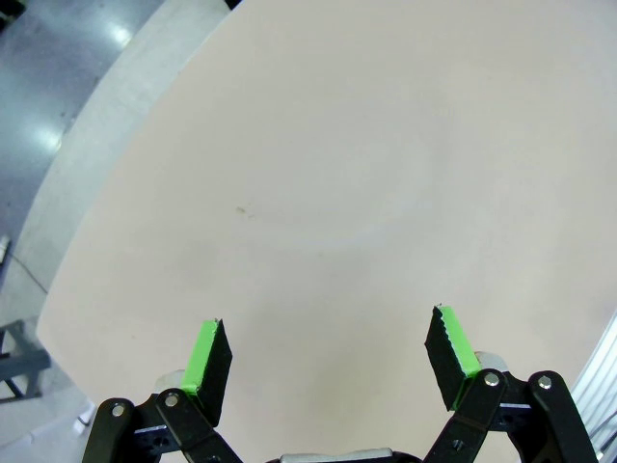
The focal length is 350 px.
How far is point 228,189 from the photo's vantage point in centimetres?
35.9

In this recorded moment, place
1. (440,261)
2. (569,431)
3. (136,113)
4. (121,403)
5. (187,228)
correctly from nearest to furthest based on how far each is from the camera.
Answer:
1. (569,431)
2. (121,403)
3. (440,261)
4. (187,228)
5. (136,113)

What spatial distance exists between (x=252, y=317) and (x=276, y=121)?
0.681ft

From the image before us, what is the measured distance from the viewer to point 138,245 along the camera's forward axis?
1.207 ft

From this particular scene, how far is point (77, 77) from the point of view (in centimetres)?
142.0

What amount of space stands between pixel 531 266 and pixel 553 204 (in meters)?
0.07

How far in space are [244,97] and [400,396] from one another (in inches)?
14.23

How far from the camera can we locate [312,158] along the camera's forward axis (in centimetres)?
35.1

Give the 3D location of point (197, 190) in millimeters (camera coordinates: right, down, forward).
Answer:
(-120, -50, 363)

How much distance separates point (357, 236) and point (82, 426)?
6.170 ft

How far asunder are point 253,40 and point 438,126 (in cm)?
23.6

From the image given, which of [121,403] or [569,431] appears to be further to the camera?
[121,403]

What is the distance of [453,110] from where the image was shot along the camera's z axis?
338 mm

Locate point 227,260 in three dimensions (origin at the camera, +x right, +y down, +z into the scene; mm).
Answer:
(-84, 25, 354)

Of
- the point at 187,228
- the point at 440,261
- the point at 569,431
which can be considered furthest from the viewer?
the point at 187,228

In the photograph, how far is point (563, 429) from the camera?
0.218 feet

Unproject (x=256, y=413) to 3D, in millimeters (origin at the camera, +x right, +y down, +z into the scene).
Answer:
(-55, 190, 340)

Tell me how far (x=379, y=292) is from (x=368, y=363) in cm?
7.2

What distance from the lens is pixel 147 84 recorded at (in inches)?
54.07

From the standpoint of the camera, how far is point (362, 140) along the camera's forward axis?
13.65 inches

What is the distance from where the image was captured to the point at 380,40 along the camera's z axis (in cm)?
35.2

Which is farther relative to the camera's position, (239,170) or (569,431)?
(239,170)

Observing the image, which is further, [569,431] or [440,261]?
[440,261]
